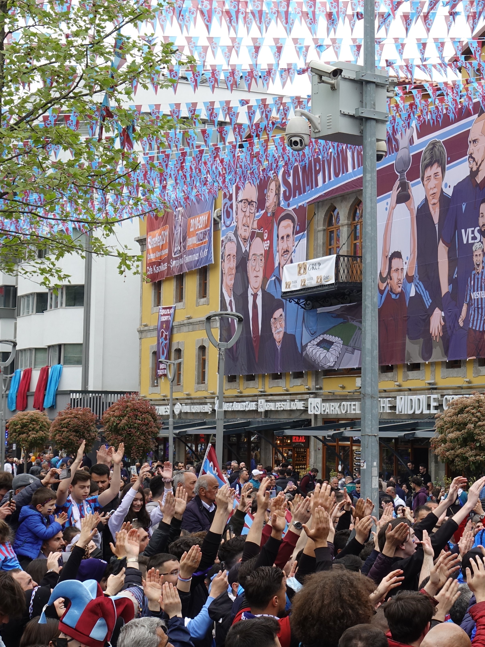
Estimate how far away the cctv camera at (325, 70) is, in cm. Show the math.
Endpoints: (308, 65), (342, 74)
Real span: about 35.1 cm
Span in pixels = sqrt((342 - 308)^2 + (74 - 65)^2) = 35 px
Focal length: about 1090 px
Distance from the camera = focal length * real span / span in pixels = 1090 * 35.1 / 35 = 1093.1 cm
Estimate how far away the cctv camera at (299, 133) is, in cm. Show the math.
Endpoints: (298, 116), (298, 151)
Real span: about 36.1 cm
Span in pixels = 151 - 116 = 35 px
Distance from the camera = focal length * real span / span in pixels = 1090 * 36.1 / 35 = 1124.3 cm
